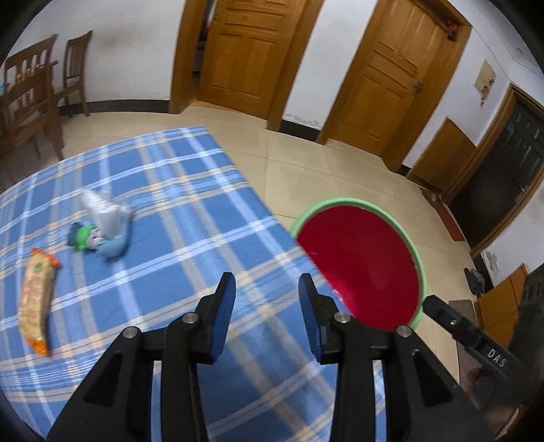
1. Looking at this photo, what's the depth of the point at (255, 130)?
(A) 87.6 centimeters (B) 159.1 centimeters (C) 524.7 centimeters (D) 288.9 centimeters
B
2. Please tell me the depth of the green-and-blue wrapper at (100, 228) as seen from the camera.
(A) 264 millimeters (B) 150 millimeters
B
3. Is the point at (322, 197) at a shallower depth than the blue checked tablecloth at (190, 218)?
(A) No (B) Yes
A
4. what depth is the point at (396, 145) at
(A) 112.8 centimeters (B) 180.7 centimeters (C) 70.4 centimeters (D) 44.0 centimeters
B
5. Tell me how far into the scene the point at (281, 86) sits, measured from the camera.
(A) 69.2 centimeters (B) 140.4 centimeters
B
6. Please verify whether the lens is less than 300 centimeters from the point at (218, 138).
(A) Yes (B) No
A
